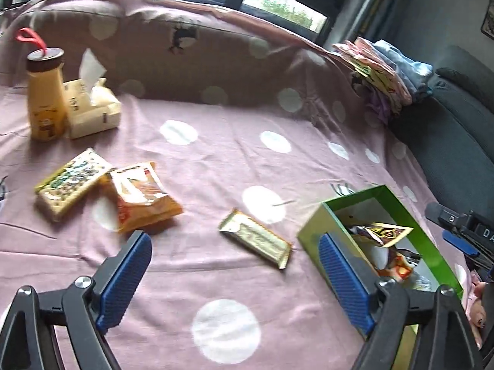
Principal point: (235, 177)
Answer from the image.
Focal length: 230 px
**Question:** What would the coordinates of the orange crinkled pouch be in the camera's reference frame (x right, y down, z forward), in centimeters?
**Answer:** (-10.4, 3.0, 24.3)

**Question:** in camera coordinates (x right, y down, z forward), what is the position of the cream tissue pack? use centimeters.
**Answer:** (-22.0, -9.6, 30.1)

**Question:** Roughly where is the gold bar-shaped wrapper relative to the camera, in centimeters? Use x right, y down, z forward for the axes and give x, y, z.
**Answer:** (2.2, 8.2, 27.9)

